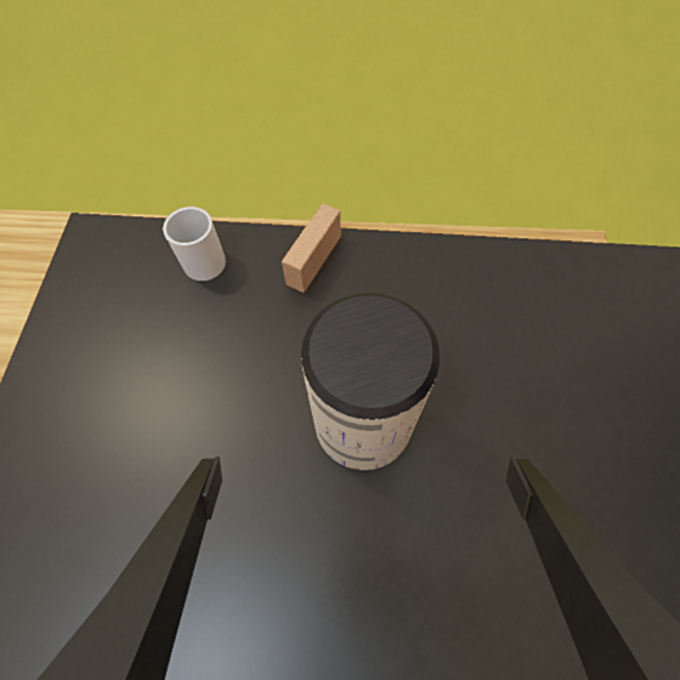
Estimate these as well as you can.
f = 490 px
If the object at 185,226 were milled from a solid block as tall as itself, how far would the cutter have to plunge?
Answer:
approx. 0.04 metres
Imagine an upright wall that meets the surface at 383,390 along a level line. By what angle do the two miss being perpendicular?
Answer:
approx. 0 degrees
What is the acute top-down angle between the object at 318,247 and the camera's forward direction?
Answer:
approx. 30 degrees
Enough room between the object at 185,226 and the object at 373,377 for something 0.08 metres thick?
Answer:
yep
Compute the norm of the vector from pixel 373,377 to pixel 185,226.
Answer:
approx. 0.23 metres
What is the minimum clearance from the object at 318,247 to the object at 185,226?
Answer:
approx. 0.05 metres
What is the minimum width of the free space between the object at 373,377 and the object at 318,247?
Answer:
approx. 0.08 metres
